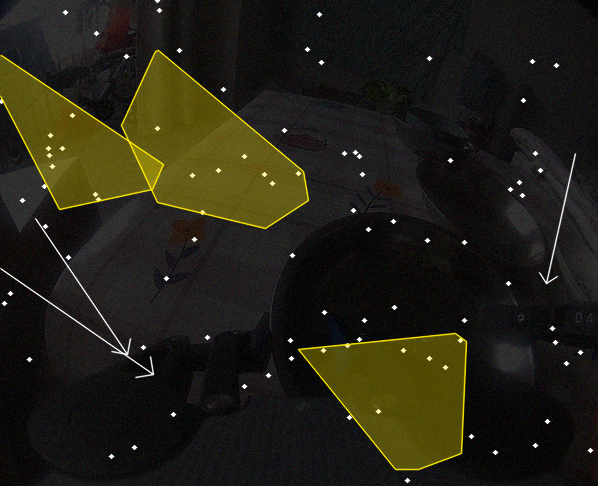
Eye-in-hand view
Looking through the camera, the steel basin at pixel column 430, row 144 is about 366 mm away.
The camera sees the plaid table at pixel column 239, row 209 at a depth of 246 mm.
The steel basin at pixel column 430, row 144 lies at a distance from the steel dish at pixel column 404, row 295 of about 290 mm.
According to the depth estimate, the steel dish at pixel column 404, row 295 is 190 mm from the camera.
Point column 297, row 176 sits 297 mm from the camera.
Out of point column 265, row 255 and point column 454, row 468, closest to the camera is point column 454, row 468.
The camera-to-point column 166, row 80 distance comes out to 1131 mm.
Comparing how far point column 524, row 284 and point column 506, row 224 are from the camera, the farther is point column 506, row 224.
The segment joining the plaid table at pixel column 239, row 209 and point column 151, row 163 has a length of 1166 mm.
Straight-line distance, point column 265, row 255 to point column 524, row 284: 279 mm.
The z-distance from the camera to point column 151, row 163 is 1132 mm.
